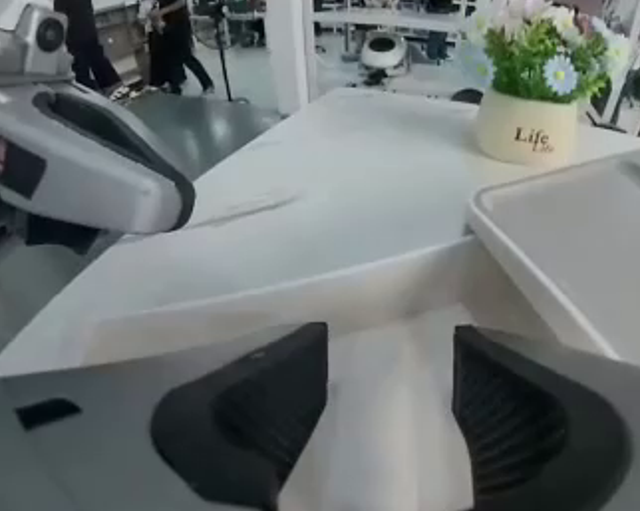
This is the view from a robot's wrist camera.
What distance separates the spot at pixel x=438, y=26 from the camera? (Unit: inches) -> Depth: 48.3 in.
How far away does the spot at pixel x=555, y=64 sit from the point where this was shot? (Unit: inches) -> That's 6.4 in.
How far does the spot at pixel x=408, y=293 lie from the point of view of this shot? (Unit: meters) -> Estimated at 0.154 m.
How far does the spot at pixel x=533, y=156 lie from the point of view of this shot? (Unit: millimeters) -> Depth: 253 mm.
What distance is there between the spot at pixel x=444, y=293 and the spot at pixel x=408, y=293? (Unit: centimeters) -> Straight line: 2.3 cm.
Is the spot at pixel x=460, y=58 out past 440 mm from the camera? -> No
